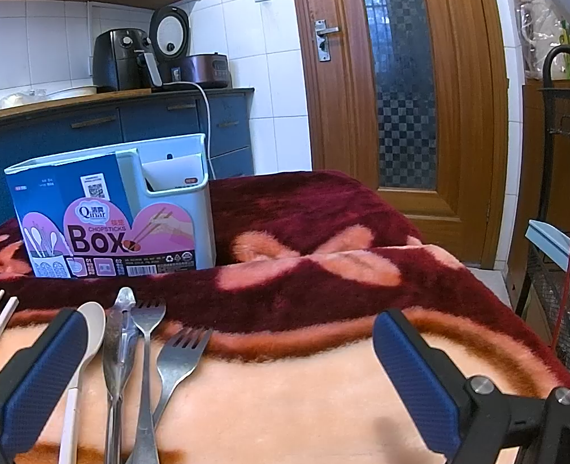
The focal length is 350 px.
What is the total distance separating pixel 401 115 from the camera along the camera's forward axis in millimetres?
1301

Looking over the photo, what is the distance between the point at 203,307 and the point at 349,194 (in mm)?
266

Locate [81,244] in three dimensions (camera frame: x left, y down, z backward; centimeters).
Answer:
(17.2, 1.2, -25.8)

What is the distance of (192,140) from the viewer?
11.93 inches

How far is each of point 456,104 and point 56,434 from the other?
1466mm

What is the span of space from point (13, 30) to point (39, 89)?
0.277 metres

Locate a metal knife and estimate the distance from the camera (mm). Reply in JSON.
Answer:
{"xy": [118, 346], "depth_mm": 180}

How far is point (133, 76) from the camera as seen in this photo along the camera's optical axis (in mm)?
1082

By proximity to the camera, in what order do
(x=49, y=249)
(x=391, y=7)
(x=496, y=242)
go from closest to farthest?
(x=49, y=249), (x=391, y=7), (x=496, y=242)

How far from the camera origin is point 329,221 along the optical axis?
1.197 feet

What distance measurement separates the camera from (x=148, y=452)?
118mm

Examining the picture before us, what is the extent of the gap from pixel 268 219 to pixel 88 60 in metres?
1.357

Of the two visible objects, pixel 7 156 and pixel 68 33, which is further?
pixel 68 33

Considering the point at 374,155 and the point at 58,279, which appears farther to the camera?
the point at 374,155

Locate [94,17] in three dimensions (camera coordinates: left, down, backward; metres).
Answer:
(0.818, -0.963, -1.152)

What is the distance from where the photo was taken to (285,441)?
0.128 meters

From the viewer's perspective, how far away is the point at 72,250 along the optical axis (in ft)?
0.856

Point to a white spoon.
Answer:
[84,352]

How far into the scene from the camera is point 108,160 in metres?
0.231
